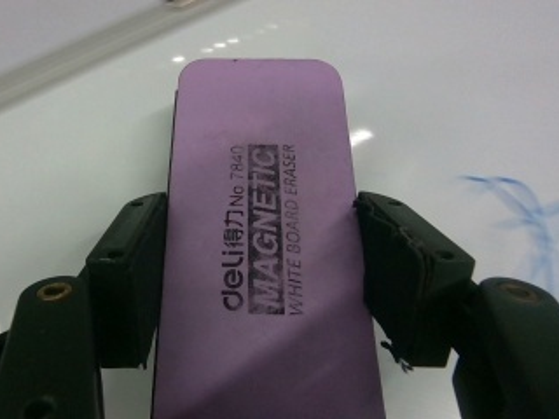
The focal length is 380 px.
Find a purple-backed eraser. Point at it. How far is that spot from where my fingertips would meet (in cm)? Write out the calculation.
Where the fingertips would meet: pixel (257, 234), depth ≈ 11.4 cm
Purple-backed eraser: pixel (268, 355), depth ≈ 7.7 cm
Forward = object depth − fingertip depth = 7.7 − 11.4 = -3.7 cm
Right of the fingertips ≈ -0.1 cm
Down from the fingertips ≈ 2.2 cm
Straight-line distance = √(forward² + right² + down²) = √((-3.7)² + (-0.1)² + 2.2²) = 4.3 cm
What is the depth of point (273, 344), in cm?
7.8
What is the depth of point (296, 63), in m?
0.103
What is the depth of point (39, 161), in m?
0.140
